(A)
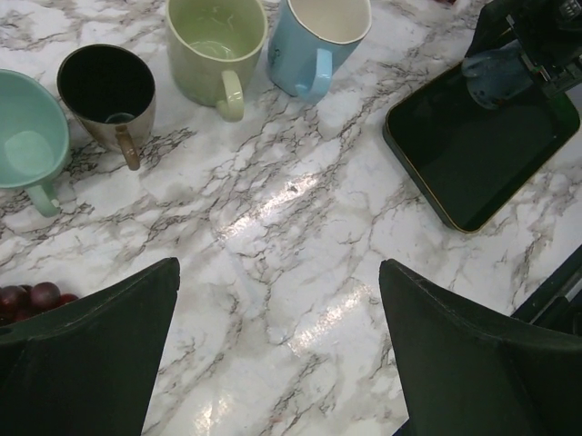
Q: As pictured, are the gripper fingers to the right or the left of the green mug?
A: right
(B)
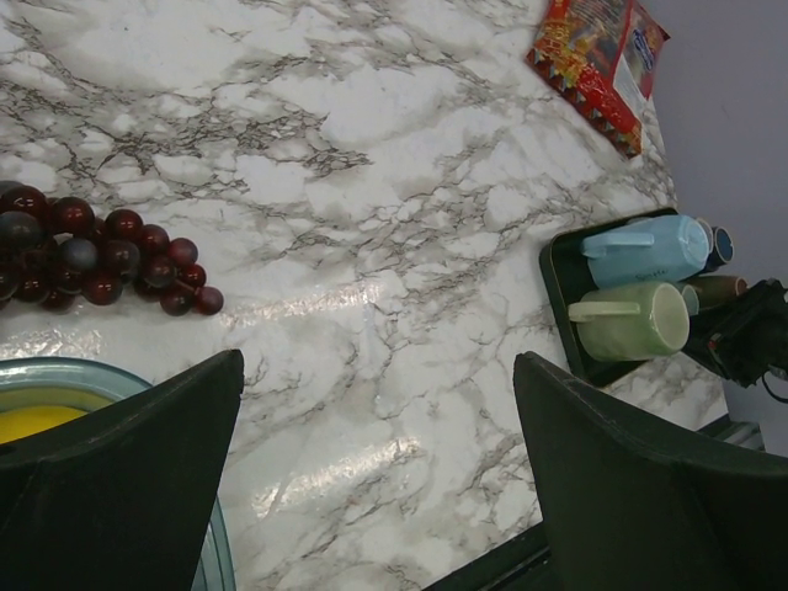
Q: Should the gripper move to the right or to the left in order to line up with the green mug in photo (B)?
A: right
